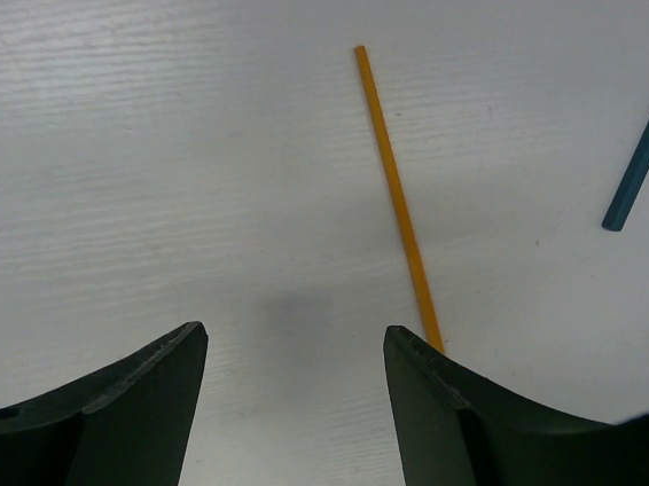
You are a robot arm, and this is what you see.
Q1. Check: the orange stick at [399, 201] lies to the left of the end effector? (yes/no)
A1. No.

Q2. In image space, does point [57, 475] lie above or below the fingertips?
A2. Below.

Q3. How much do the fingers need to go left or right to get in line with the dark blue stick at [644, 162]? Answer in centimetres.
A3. Right by 15.7cm.

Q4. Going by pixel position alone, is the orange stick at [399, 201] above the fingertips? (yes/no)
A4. Yes.

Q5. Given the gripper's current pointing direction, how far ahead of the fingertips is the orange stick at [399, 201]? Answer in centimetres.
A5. 7.0cm.

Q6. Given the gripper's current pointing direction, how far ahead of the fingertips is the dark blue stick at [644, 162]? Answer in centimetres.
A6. 9.0cm.

